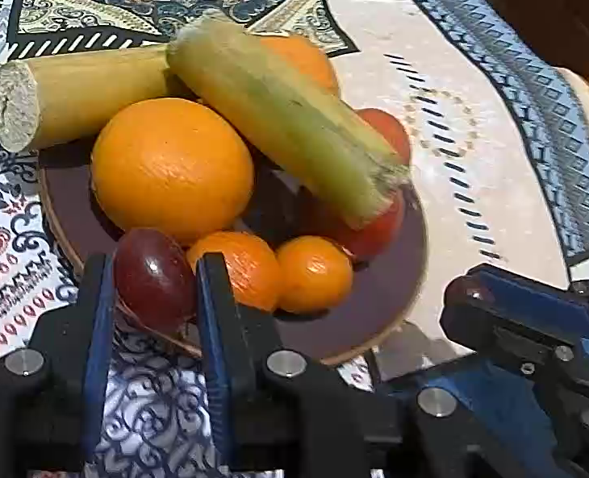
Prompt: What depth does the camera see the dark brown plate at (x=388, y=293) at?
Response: I'd say 22.7 cm.

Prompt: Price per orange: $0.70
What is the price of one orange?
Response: One orange costs $0.70.

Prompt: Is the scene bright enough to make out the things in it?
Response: Yes, the scene is well lit and the main things are easy to make out.

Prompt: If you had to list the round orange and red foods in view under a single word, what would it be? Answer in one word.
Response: Fruit

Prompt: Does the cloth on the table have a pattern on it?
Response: Yes, the cloth is covered in printed patterns.

